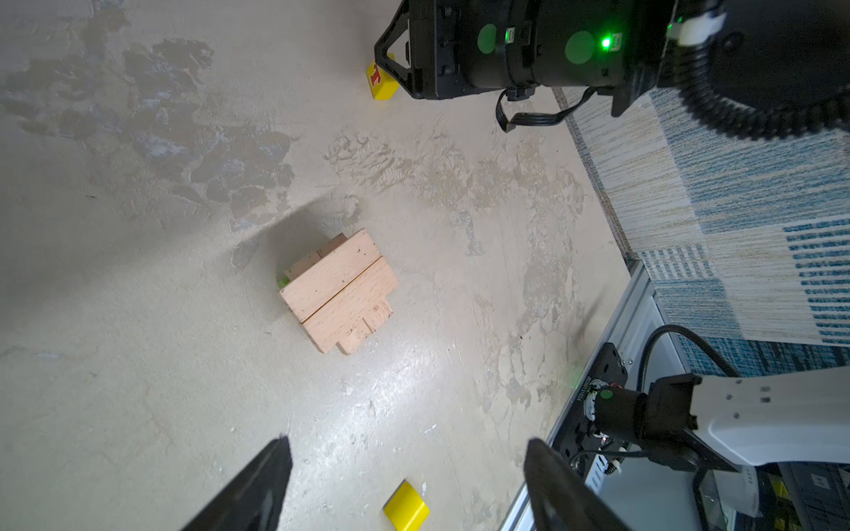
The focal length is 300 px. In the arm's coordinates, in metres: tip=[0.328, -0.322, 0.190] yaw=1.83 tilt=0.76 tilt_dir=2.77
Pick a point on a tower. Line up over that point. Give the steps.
Tower: at (339, 289)
Where the gripper would land: (300, 346)
Gap right in the picture ≈ 0.015 m
Gap up in the picture ≈ 0.044 m
Picture right, in the arm's axes = (cos(yaw), sin(yaw)) = (cos(1.83), sin(1.83)) = (-0.256, 0.967)
Picture up, in the arm's axes = (-sin(yaw), cos(yaw)) = (-0.967, -0.256)
Move = gap right * picture right + gap up * picture up = 0.015 * (-0.256, 0.967) + 0.044 * (-0.967, -0.256) = (-0.046, 0.003) m
Goal = tip + move = (0.328, -0.322) + (-0.046, 0.003) = (0.282, -0.319) m
Length of the move = sqrt((-0.046)^2 + 0.003^2) = 0.046 m
Lined up to begin with (within 0.02 m)? 0.046 >= 0.02, so no
